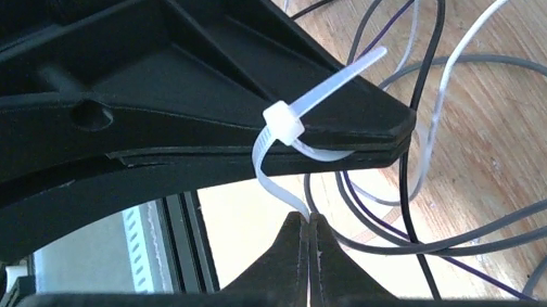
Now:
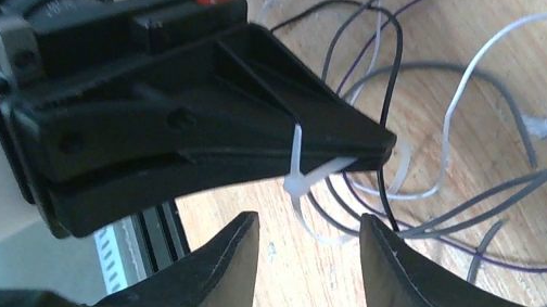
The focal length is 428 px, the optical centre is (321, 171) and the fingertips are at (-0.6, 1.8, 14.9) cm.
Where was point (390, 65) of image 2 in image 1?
[426, 44]
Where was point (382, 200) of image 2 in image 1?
[402, 206]
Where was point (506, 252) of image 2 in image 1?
out of view
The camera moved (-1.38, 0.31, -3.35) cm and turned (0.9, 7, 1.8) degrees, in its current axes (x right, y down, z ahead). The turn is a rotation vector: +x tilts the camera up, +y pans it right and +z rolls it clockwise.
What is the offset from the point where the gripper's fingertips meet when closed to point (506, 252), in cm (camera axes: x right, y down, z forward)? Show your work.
In image 1: out of view, so can't triangulate
Depth ≈ 18.6 cm
Right of the camera = (x - centre x) × depth / focal length = (506 - 321) × 18.6 / 428 = 8.0 cm
Down from the camera = (y - centre y) × depth / focal length = (252 - 171) × 18.6 / 428 = 3.5 cm
From the fingertips = (right, down, depth) - fingertips = (8.0, 3.5, 18.6) - (-0.6, 1.8, 14.9) = (8.6, 1.7, 3.7) cm
Would the fingertips close on that exact spot? no
